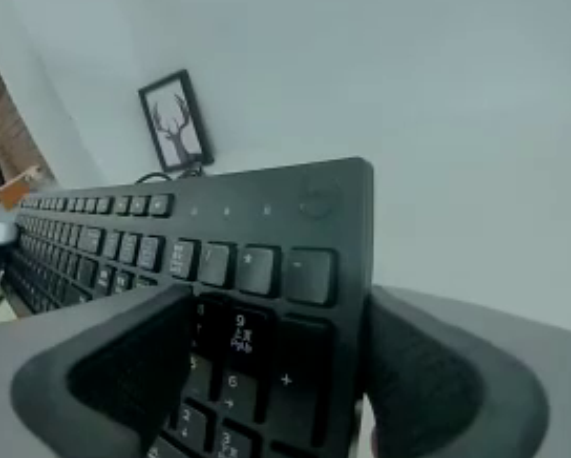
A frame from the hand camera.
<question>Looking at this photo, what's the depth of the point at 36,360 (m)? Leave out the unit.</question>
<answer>0.062</answer>
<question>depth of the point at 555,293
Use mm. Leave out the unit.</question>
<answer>230</answer>
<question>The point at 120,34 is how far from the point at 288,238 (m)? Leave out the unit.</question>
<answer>0.726</answer>
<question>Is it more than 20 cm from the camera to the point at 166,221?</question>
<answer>no</answer>
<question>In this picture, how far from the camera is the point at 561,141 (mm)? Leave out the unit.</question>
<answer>277</answer>
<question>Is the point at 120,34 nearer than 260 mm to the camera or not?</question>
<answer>no</answer>
